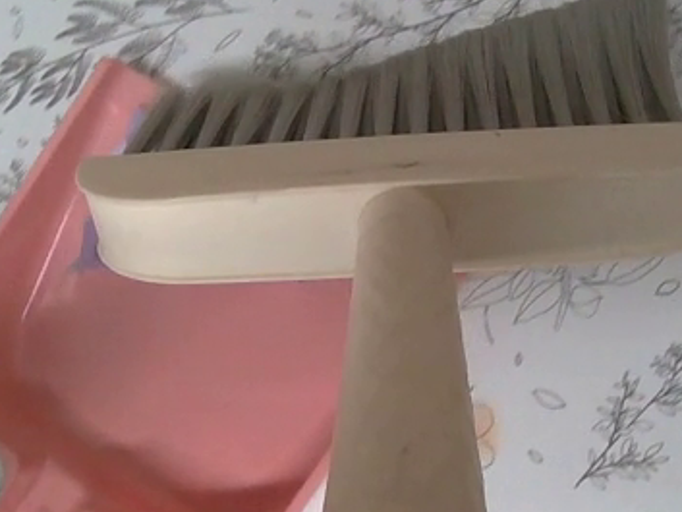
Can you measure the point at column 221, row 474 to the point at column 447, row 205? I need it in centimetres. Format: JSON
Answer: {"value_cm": 13.2}
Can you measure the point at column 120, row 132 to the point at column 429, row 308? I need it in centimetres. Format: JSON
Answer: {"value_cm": 18.0}
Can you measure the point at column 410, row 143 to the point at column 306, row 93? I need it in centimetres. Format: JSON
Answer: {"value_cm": 6.8}
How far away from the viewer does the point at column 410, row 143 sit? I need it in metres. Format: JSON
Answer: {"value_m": 0.178}
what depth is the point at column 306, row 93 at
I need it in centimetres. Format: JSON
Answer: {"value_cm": 23.6}
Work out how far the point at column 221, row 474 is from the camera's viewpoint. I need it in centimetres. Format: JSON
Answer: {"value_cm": 24.9}
